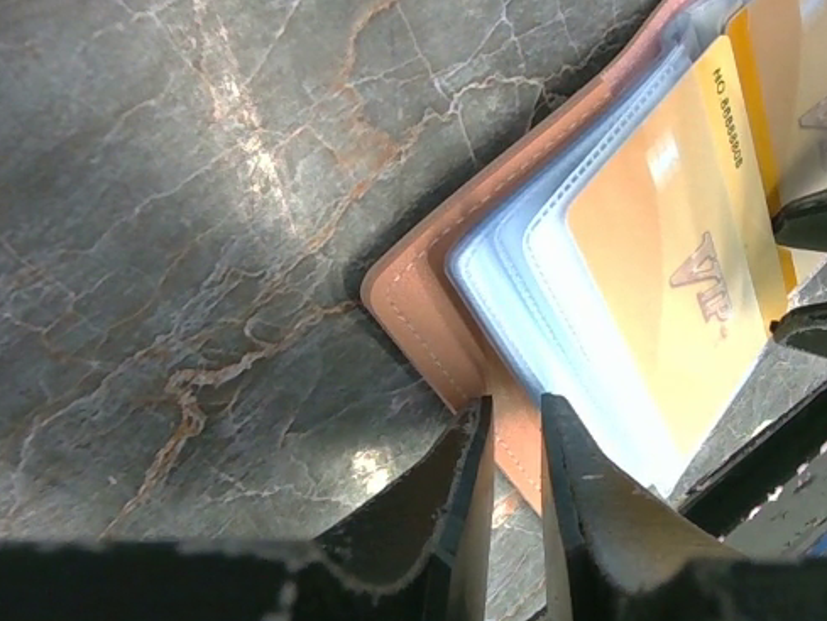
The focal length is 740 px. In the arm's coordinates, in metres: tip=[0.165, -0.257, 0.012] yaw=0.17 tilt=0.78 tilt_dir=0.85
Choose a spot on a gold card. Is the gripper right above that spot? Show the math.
Gold card: pixel (679, 254)
Where the gripper would land: (492, 397)
Error right in the picture ≈ 0.039 m
Error up in the picture ≈ 0.028 m
Picture right, in the arm's axes = (cos(yaw), sin(yaw)) = (cos(0.17), sin(0.17)) = (0.986, 0.169)
Picture up, in the arm's axes = (-sin(yaw), cos(yaw)) = (-0.169, 0.986)
Move = error right · picture right + error up · picture up = 0.039 · (0.986, 0.169) + 0.028 · (-0.169, 0.986) = (0.034, 0.034) m
Target = tip + move = (0.165, -0.257) + (0.034, 0.034) = (0.199, -0.223) m
Length of the move = √(0.034² + 0.034²) = 0.048 m
Lined up (within 0.02 m)? 0.048 ≥ 0.02, so no
